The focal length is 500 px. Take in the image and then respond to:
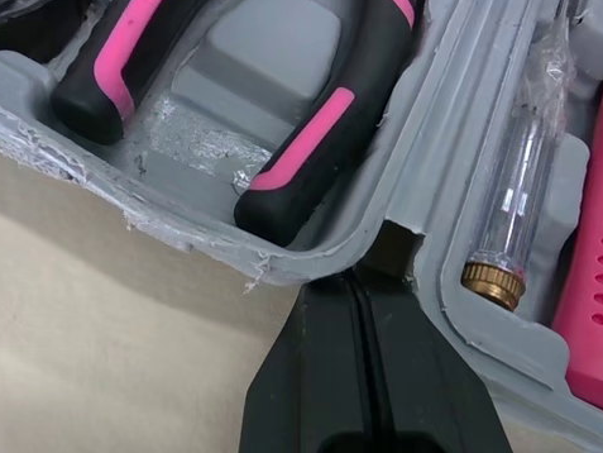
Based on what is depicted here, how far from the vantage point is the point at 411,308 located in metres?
0.077

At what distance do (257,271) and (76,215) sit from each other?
42 millimetres

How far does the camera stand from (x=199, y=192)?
0.308ft

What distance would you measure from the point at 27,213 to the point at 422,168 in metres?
0.074

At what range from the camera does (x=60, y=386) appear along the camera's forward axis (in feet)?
0.288

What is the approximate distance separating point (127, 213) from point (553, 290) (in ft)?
0.284

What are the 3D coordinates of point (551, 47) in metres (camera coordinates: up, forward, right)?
(0.038, 0.106, 0.053)

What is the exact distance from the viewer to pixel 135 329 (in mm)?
94

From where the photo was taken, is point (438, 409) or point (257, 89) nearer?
point (438, 409)

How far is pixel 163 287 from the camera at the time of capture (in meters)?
0.097

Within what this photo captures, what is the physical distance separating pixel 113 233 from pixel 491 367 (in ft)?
0.240

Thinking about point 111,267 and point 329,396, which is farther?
point 111,267

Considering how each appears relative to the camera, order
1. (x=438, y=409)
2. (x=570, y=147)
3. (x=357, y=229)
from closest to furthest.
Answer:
(x=438, y=409) < (x=357, y=229) < (x=570, y=147)

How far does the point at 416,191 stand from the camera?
8.6cm

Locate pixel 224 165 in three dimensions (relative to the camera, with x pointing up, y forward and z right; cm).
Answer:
(1.2, 9.7, -1.5)

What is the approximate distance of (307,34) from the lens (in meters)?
0.100

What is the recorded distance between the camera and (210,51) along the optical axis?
0.314 feet

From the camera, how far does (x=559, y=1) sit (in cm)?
11.2

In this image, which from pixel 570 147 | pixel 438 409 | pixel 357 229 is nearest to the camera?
pixel 438 409

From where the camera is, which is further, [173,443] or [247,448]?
[173,443]

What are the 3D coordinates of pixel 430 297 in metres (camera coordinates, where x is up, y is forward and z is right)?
(-0.012, 0.080, 0.021)

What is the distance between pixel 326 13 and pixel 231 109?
2.8 centimetres
